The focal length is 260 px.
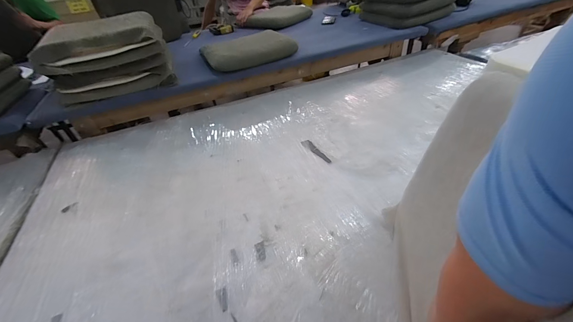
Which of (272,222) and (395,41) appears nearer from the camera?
(272,222)

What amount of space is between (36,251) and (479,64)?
1.943m

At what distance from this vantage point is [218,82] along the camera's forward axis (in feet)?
4.228

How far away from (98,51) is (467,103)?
122.6 centimetres

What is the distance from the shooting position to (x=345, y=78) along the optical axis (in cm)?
139.2

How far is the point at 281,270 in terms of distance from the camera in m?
0.617

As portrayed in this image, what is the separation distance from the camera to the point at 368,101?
1.179 m

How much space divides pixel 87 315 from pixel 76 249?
0.206 metres

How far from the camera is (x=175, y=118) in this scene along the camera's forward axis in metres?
1.193

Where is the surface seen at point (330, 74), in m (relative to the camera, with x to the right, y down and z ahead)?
(0.244, -0.482, 1.462)

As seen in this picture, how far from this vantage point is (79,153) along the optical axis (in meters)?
1.047

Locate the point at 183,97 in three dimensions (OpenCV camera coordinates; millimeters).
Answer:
(-505, -309, 1282)

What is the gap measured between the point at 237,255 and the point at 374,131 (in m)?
0.668

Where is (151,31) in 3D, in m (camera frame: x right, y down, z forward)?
(-0.540, -0.519, 1.052)

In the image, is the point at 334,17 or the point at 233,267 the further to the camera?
the point at 334,17

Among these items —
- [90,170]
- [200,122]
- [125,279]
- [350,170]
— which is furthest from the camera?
[200,122]

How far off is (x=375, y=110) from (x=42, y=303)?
120.8cm

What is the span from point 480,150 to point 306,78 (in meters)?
1.122

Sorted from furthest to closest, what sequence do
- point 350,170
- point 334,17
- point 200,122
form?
point 334,17 > point 200,122 > point 350,170

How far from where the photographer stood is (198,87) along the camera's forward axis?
126.0cm

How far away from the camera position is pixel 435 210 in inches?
19.67

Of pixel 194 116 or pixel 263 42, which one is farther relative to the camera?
pixel 263 42

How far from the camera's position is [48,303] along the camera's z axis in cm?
60.1
